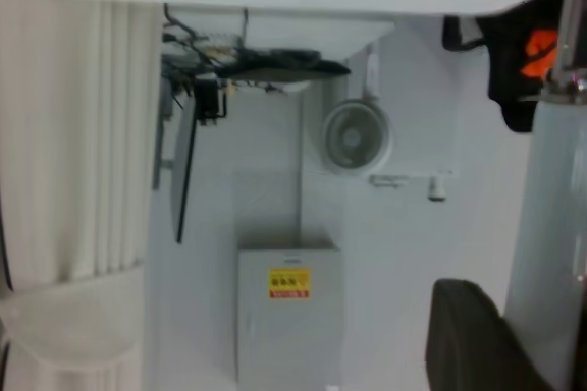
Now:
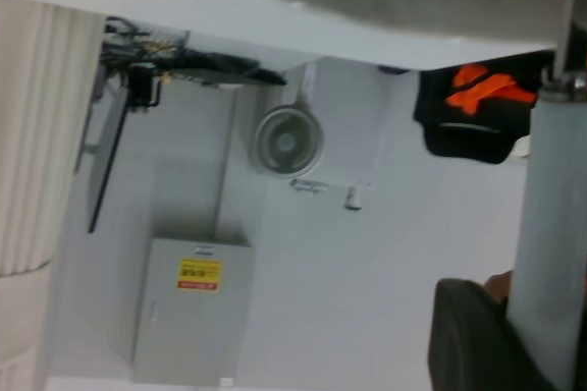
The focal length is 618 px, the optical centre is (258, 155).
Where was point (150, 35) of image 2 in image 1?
[209, 39]
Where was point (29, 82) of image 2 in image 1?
[98, 81]
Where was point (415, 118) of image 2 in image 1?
[489, 95]
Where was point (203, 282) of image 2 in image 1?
[294, 290]
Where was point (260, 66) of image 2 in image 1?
[321, 57]
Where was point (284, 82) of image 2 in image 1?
[348, 71]
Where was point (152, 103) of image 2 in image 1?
[220, 115]
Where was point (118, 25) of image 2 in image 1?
[177, 32]
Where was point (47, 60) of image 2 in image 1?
[113, 58]
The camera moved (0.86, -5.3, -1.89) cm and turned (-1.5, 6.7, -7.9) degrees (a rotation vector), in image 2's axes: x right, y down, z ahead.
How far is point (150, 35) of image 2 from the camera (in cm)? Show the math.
Same point in image 1: (209, 39)
Lens distortion: small
Without the rotation = (209, 39) rotated by (1.5, -6.7, 7.9) degrees = (153, 10)
Disparity in y = 10 - 35 = -25 px
Pixels from centre = 10 - 155 = -145 px
Depth = (focal length * move down - pixels from centre * move ahead) / disparity = (618 * (-5.3) - (-145) * (-1.89)) / (-25) = (-3275.4 - 274.05) / (-25) = -3549.45 / (-25) = 142.0 cm
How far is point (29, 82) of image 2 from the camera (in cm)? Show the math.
Same point in image 1: (98, 81)
Lens distortion: small
Without the rotation = (98, 81) rotated by (1.5, -6.7, 7.9) degrees = (31, 34)
Disparity in y = 34 - 82 = -48 px
Pixels from centre = 34 - 155 = -121 px
Depth = (focal length * move down - pixels from centre * move ahead) / disparity = (618 * (-5.3) - (-121) * (-1.89)) / (-48) = (-3275.4 - 228.69) / (-48) = -3504.09 / (-48) = 73.0 cm
